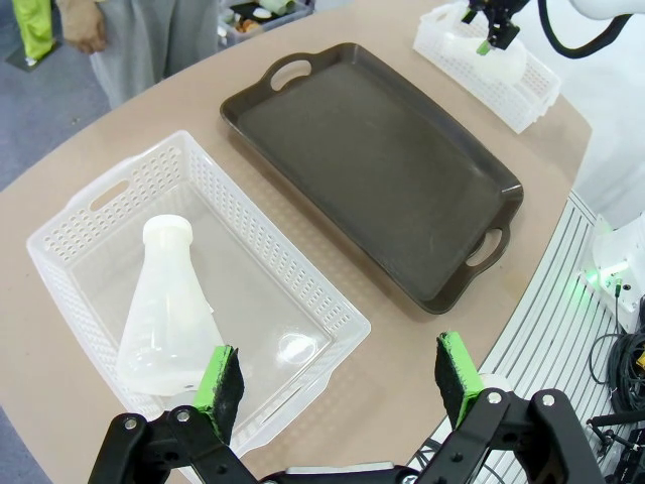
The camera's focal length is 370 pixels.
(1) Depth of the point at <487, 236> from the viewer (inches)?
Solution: 18.9
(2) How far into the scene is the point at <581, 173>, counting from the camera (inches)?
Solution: 51.4
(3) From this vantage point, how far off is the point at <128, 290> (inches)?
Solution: 14.1
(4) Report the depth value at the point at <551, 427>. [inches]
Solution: 2.9
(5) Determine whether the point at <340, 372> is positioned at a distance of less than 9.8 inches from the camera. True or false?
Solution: False
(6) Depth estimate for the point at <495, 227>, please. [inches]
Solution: 18.9
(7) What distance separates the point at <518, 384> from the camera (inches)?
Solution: 21.7
